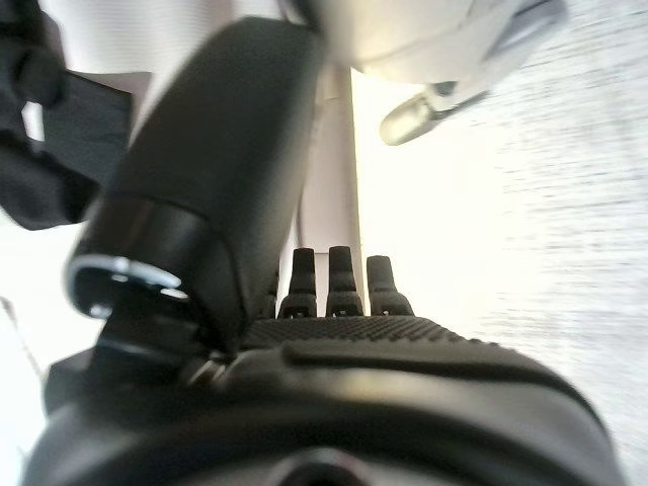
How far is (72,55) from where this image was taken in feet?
1.113

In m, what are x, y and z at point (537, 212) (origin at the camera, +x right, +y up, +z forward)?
(0.390, 0.046, 0.503)

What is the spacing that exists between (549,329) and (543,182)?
0.266m

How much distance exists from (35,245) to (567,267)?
2.825 feet

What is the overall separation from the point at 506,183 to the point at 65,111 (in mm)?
632

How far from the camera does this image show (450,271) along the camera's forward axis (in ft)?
1.943

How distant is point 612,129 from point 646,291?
0.261 metres

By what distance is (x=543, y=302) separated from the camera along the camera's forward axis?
1.764 ft

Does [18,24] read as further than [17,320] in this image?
No

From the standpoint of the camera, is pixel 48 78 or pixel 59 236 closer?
pixel 48 78

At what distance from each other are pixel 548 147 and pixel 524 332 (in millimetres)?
330

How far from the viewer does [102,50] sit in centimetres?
33.9

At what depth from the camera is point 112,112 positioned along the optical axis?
338 millimetres

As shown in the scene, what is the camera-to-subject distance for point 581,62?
0.426 meters

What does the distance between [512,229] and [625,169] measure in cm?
16.4

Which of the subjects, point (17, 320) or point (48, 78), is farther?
point (17, 320)

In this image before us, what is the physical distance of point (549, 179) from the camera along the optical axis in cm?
48.4

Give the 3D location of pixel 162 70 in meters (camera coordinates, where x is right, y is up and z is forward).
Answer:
(-0.157, 0.194, 0.351)

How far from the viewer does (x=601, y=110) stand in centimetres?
43.2

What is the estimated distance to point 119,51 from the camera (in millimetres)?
341

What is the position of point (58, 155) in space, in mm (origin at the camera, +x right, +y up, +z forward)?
(-283, 99, 358)
